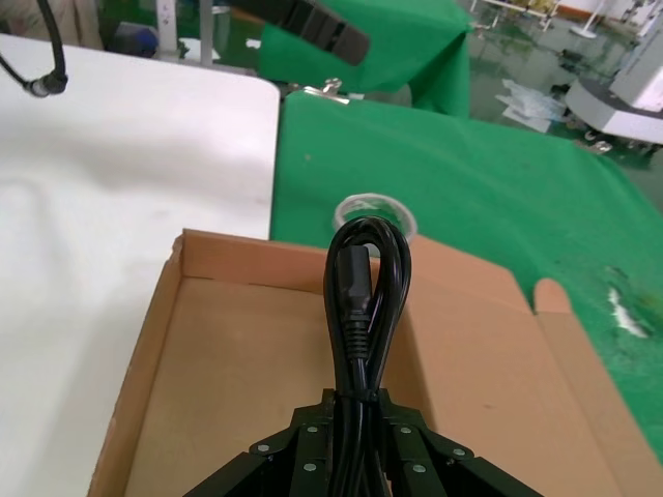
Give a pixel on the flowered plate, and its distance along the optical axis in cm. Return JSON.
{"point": null, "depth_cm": null}
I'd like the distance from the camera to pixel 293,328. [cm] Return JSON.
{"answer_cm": 33.9}
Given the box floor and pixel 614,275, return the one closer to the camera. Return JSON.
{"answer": "box floor"}
